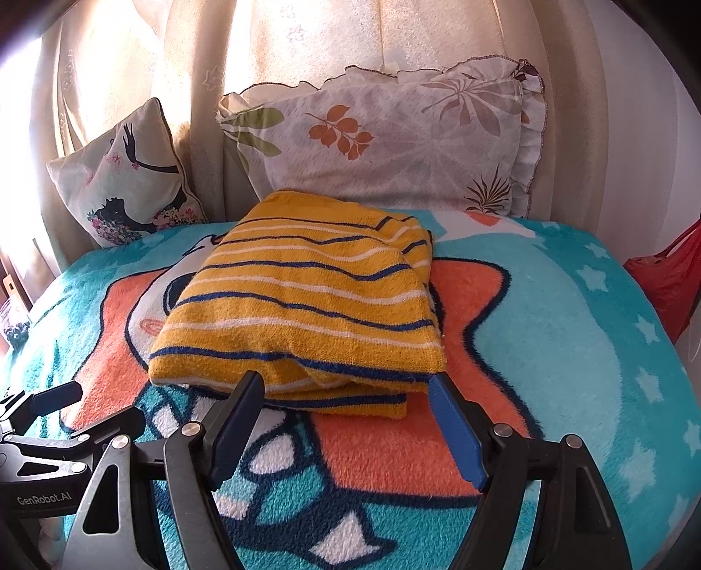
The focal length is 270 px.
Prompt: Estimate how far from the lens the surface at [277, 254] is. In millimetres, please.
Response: 204 millimetres.

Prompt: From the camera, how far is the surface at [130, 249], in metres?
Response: 0.402 metres.

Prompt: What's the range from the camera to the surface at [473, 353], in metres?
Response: 0.188 metres.

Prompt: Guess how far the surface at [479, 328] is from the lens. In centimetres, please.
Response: 20.6 centimetres.

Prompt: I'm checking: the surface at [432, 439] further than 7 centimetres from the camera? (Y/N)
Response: Y.

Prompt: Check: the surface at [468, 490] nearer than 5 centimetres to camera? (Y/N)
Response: N.

